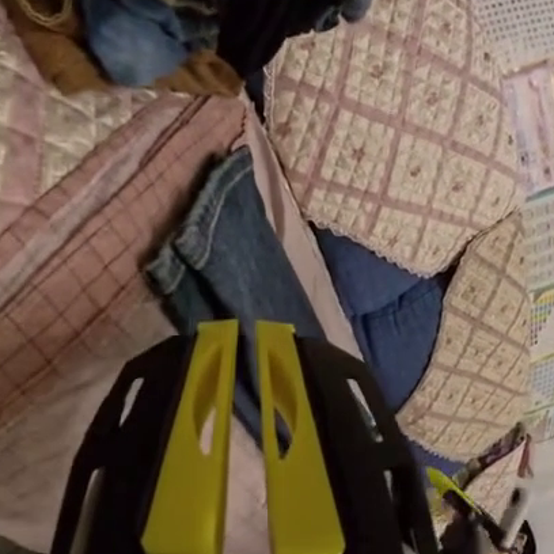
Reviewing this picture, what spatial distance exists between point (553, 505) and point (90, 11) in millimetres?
4112

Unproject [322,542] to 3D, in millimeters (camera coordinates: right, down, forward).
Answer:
(9, 47, 57)

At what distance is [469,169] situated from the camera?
987 millimetres

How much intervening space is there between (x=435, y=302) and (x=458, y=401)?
475 mm

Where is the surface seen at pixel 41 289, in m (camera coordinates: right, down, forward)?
(-0.133, 0.004, 0.192)

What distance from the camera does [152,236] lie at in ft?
0.905

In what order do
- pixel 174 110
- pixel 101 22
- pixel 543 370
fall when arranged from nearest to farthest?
pixel 101 22 < pixel 174 110 < pixel 543 370

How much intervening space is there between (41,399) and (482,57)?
120.6 centimetres

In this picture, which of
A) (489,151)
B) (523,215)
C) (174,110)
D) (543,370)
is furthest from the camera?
(543,370)

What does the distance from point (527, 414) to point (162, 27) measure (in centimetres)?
292.4

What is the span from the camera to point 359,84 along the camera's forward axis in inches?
31.43

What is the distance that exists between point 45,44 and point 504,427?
6.858 feet

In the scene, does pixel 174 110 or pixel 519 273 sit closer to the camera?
pixel 174 110

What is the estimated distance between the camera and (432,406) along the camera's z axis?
131.1 centimetres

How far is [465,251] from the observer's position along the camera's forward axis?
1161mm

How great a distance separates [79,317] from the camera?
0.206 meters

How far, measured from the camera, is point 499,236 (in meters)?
1.178

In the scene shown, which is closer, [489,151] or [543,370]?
[489,151]

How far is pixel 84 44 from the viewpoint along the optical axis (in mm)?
230

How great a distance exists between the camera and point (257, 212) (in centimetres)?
43.8

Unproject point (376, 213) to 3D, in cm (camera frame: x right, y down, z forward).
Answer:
(24.8, -15.9, 93.8)

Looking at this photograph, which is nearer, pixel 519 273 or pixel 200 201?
pixel 200 201

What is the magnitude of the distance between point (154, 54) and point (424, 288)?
3.598 ft
